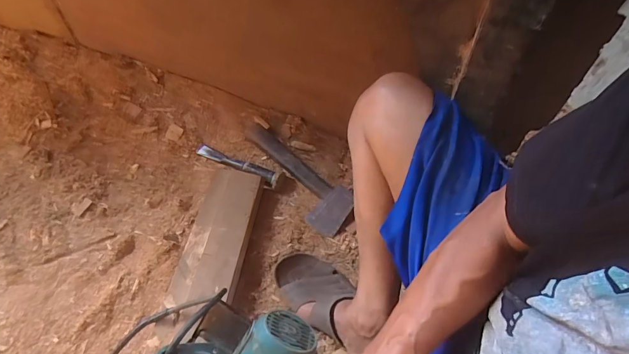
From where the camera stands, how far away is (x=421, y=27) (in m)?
0.555

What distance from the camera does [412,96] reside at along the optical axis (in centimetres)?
53.0

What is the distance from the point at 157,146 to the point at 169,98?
138 mm

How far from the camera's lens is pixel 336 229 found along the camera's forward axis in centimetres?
78.5

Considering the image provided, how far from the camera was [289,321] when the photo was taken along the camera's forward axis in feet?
1.494

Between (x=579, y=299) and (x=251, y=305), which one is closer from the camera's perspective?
(x=579, y=299)

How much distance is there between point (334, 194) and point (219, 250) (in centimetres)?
26.1

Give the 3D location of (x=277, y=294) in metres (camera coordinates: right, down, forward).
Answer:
(-0.071, 0.226, 0.713)

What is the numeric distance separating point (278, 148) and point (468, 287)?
0.570m

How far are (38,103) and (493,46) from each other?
107.0 cm

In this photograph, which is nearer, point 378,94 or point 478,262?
point 478,262

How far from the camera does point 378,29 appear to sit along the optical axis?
2.025 ft

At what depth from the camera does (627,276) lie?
0.233m

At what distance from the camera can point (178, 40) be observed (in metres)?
0.913

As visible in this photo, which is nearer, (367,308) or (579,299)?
(579,299)

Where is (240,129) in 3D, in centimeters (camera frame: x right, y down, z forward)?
(-18.2, -11.8, 91.8)

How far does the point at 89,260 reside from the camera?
724 millimetres

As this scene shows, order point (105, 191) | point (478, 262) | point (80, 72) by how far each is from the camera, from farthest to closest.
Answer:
1. point (80, 72)
2. point (105, 191)
3. point (478, 262)

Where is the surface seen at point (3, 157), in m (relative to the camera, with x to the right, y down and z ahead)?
(-0.741, -0.048, 0.867)

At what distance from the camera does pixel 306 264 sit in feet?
2.416

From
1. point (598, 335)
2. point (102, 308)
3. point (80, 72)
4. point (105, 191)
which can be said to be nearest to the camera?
point (598, 335)

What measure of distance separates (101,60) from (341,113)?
0.691 meters

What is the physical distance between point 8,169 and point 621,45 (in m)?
1.359
